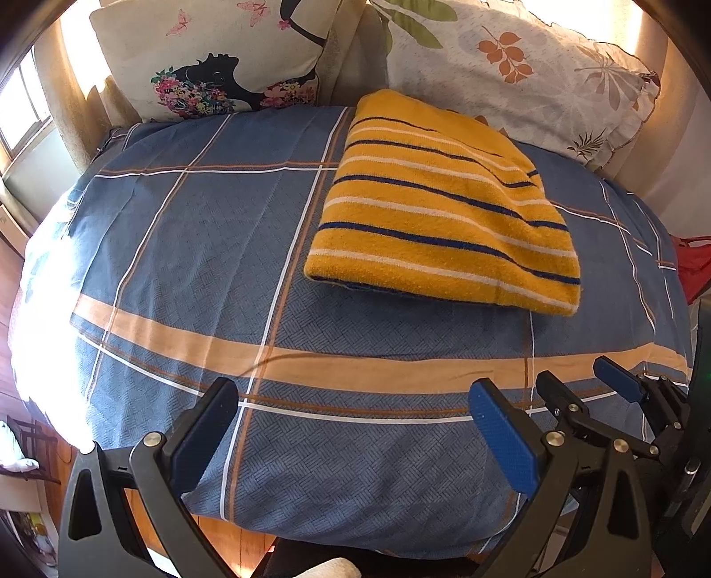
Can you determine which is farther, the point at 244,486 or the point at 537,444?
the point at 244,486

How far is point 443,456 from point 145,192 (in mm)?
429

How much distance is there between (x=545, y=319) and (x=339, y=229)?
19.6cm

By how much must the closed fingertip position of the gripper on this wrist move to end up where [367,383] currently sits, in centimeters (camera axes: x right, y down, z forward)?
(0.9, 2.3, 5.1)

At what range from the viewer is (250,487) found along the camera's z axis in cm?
14.0

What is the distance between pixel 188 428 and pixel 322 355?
0.398 feet

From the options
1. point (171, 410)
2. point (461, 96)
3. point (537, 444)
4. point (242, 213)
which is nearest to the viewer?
point (537, 444)

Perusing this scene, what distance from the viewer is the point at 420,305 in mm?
207

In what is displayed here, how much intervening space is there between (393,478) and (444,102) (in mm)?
458

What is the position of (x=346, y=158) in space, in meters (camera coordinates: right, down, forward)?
(-0.006, -0.114, 0.202)

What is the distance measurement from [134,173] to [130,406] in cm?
32.9

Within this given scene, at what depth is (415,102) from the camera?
0.256 m

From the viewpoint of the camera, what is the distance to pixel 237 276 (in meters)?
0.214

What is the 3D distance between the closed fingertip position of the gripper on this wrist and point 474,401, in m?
0.059

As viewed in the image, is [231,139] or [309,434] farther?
[231,139]

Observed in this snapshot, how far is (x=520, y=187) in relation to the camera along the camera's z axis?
0.185 m

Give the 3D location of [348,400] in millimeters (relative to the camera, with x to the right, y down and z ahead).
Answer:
(-4, 68, 176)

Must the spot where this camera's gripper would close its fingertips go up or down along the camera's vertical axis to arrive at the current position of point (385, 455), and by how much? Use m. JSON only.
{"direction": "down", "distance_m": 0.068}

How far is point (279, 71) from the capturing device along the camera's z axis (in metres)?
0.265

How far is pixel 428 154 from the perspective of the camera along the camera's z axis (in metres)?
0.193

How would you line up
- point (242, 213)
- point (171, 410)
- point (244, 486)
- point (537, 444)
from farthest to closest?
point (242, 213) → point (171, 410) → point (244, 486) → point (537, 444)

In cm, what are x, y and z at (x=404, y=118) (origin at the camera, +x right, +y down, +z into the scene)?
(4.8, -17.2, 21.7)

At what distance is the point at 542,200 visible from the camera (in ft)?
0.560

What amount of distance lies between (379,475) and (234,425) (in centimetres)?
10.2

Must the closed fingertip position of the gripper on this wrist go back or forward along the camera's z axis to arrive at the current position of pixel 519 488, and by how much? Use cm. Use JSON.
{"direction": "back", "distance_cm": 7.2}

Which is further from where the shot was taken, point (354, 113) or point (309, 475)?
point (354, 113)

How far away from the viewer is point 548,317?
0.673 feet
